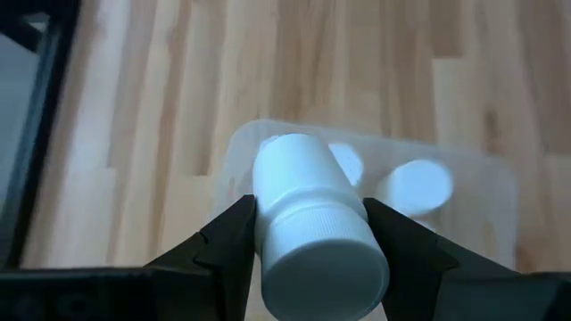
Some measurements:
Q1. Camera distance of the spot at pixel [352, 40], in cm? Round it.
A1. Roughly 32 cm.

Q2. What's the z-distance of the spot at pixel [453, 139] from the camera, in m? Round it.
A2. I'd estimate 0.28 m.

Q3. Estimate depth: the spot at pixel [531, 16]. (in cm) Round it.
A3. It's 30 cm away.

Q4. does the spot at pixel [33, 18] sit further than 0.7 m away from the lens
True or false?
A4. False

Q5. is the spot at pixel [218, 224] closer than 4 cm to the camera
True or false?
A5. False

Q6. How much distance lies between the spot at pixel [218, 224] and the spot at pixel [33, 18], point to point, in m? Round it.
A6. It's about 0.42 m.

